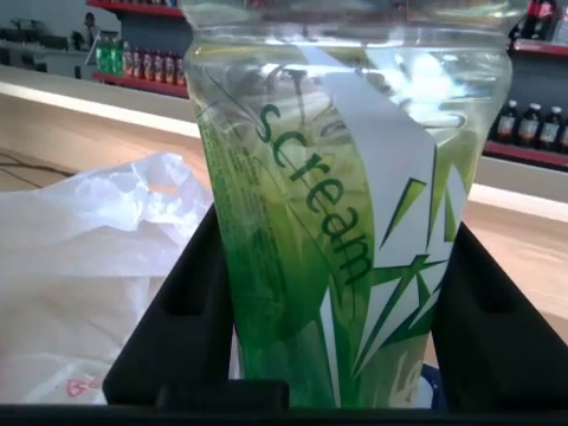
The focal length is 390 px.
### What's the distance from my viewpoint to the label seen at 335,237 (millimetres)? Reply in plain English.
In this image, the depth of the label seen at 335,237 is roughly 73 mm.

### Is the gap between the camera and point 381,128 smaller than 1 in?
no

